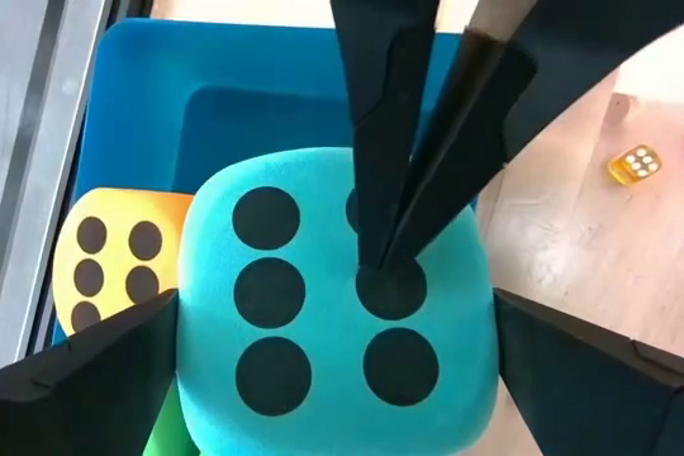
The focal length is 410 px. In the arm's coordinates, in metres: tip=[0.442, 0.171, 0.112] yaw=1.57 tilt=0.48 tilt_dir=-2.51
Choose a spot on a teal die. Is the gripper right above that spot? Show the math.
Teal die: at (321, 316)
Spot straight below the gripper: (336, 303)
Gap right in the image ≈ -0.001 m
Gap up in the image ≈ -0.002 m
Image right, in the arm's axes = (cos(yaw), sin(yaw)) = (cos(1.57), sin(1.57)) = (0.001, 1.000)
Image up, in the arm's axes = (-sin(yaw), cos(yaw)) = (-1.000, 0.001)
Move = gap right × image right + gap up × image up = -0.001 × (0.001, 1.000) + (-0.002) × (-1.000, 0.001) = (0.002, -0.001) m
Goal = tip + move = (0.442, 0.171) + (0.002, -0.001) = (0.444, 0.170) m
Length of the move = √(0.002² + (-0.001)²) = 0.002 m
Lined up (within 0.02 m)? 0.002 < 0.02, so yes
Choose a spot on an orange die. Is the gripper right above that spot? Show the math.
Orange die: at (99, 265)
Spot straight below the gripper: (336, 303)
Gap right in the image ≈ -0.115 m
Gap up in the image ≈ 0.006 m
Image right, in the arm's axes = (cos(yaw), sin(yaw)) = (cos(1.57), sin(1.57)) = (0.001, 1.000)
Image up, in the arm's axes = (-sin(yaw), cos(yaw)) = (-1.000, 0.001)
Move = gap right × image right + gap up × image up = -0.115 × (0.001, 1.000) + 0.006 × (-1.000, 0.001) = (-0.006, -0.115) m
Goal = tip + move = (0.442, 0.171) + (-0.006, -0.115) = (0.436, 0.056) m
Length of the move = √((-0.006)² + (-0.115)²) = 0.115 m
Lined up (within 0.02 m)? 0.115 ≥ 0.02, so no
